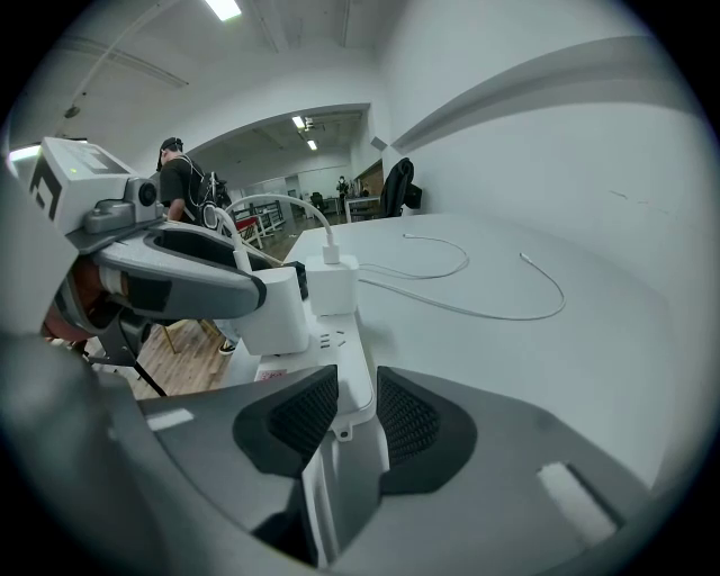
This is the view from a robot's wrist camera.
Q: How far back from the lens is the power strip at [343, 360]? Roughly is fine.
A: 0.12 m
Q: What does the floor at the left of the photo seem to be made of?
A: It seems to be made of wood or wood-look planks.
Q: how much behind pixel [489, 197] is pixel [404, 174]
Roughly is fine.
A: 0.49 m
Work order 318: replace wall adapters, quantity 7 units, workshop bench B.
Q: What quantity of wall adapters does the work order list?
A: 7 units
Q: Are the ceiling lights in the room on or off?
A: On
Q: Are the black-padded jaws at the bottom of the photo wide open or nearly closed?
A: Nearly closed
